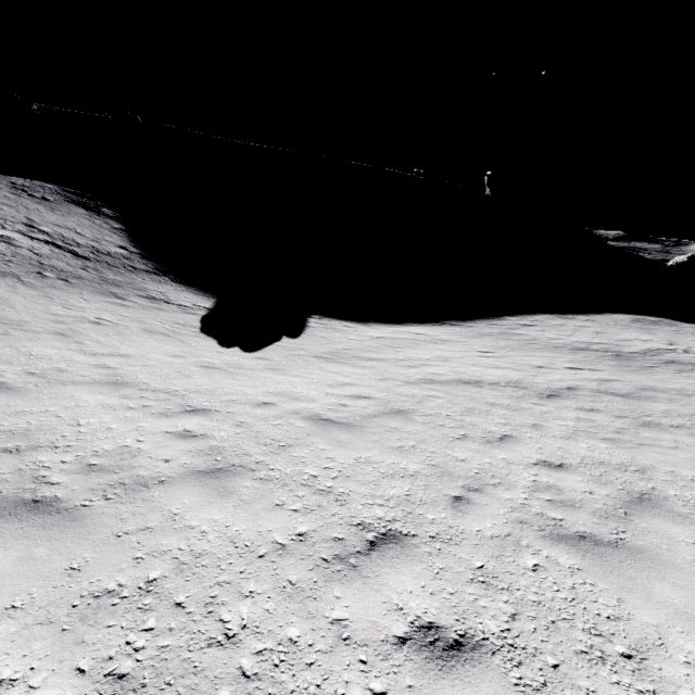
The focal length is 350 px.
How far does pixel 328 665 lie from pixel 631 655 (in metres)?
2.29

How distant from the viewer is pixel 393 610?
280cm

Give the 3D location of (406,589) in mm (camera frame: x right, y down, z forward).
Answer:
(514, 2100, 3020)

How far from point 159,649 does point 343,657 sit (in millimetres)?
1231

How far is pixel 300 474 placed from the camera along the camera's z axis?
179 inches

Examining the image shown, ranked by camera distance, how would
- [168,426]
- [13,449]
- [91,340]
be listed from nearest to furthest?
[13,449]
[168,426]
[91,340]

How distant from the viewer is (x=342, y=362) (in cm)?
1223

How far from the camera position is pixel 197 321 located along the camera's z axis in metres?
14.4

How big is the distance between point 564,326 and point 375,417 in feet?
67.0

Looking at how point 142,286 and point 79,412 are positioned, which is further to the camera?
point 142,286

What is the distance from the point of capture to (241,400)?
23.4 feet

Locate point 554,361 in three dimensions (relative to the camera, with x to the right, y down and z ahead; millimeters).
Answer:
(8567, 562, 14391)

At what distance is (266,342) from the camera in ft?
44.5

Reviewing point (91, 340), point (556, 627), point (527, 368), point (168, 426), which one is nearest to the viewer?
point (556, 627)

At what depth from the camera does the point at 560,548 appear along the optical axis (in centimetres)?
373

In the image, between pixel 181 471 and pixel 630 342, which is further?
pixel 630 342

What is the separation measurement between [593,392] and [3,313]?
17313 millimetres

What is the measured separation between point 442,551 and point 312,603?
146 cm

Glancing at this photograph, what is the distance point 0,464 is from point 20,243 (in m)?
19.8

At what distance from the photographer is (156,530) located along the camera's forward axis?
10.8 feet

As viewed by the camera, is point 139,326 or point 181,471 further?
point 139,326

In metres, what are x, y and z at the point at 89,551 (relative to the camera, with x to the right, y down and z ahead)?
(-2.20, 1.74, 2.97)

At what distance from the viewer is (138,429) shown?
5.16 metres
